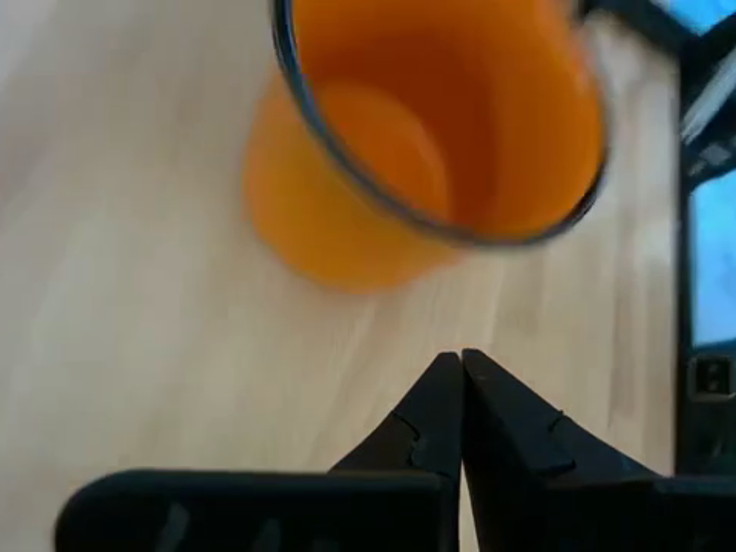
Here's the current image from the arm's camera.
Prompt: how far is it pixel (192, 83) to pixel (302, 275)
Use inches.
Response: 3.5 inches

Prompt: From this vantage point, how far off is pixel (152, 101), in inches?
Response: 7.8 inches

Prompt: what is the distance from camera to pixel (192, 83) minus the distance to pixel (86, 305)
Use inches.
Response: 1.3 inches

Prompt: Find how much deeper pixel (302, 275) is than pixel (112, 448) in this image. Use inches.
Response: 1.6 inches

Prompt: Depth estimate for pixel (198, 267), please. Use inches.
Response: 7.5 inches

Prompt: What's the depth to pixel (124, 446), in inches?
Response: 6.6 inches

Prompt: What's the as-the-crow-flies distance from pixel (112, 448) to pixel (152, 101), in inches?
Response: 5.0 inches

